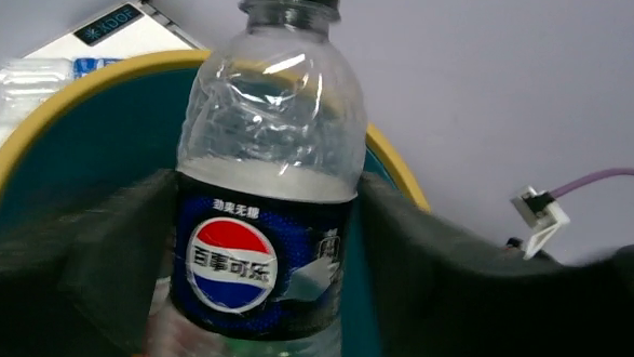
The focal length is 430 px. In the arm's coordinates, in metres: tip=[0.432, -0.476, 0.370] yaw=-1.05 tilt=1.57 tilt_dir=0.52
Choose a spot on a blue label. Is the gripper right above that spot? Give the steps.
Blue label: pixel (258, 274)
Going straight down, the gripper lands at: (265, 180)
Offset right in the image ≈ -0.005 m
Offset up in the image ≈ -0.039 m
Image right, in the arm's axes = (cos(yaw), sin(yaw)) = (cos(-1.05), sin(-1.05)) = (0.498, -0.867)
Image up, in the arm's axes = (-sin(yaw), cos(yaw)) = (0.867, 0.498)
Move = offset right × image right + offset up × image up = -0.005 × (0.498, -0.867) + (-0.039) × (0.867, 0.498) = (-0.036, -0.015) m
Goal = tip + move = (0.432, -0.476) + (-0.036, -0.015) = (0.396, -0.491) m
Length of the move = √((-0.036)² + (-0.015)²) = 0.039 m
Lined up (within 0.02 m)? 0.039 ≥ 0.02, so no
